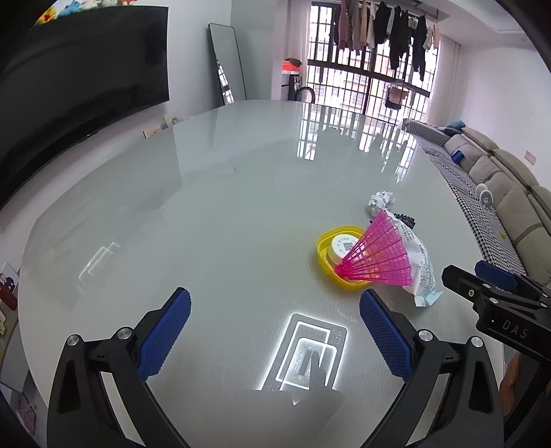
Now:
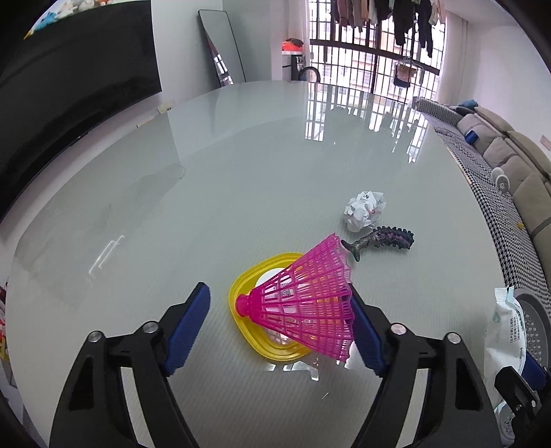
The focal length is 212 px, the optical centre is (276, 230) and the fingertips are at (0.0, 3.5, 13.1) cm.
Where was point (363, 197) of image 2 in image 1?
[380, 194]
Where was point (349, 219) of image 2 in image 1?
[373, 208]
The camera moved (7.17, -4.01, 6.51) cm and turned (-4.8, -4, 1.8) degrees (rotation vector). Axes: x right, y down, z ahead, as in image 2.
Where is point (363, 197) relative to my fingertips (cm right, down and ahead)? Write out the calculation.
In image 1: (380, 194)
Lens distortion: too large to triangulate
Depth by eye ≈ 19.2 cm
Right of the camera ≈ 8.5 cm
Down from the camera ≈ -3.3 cm
Offset = (right, down, depth) − fingertips = (8.5, -3.3, 19.2) − (0.0, 3.5, 13.1) = (8.5, -6.8, 6.1) cm
Would closing now pinch that exact spot? no
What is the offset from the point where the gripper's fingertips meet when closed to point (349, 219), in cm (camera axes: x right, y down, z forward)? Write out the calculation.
In image 1: (373, 208)
Lens distortion: too large to triangulate
Depth by eye ≈ 18.8 cm
Right of the camera ≈ 6.8 cm
Down from the camera ≈ -1.1 cm
Offset = (right, down, depth) − fingertips = (6.8, -1.1, 18.8) − (0.0, 3.5, 13.1) = (6.8, -4.6, 5.7) cm
Would closing now pinch that exact spot? no
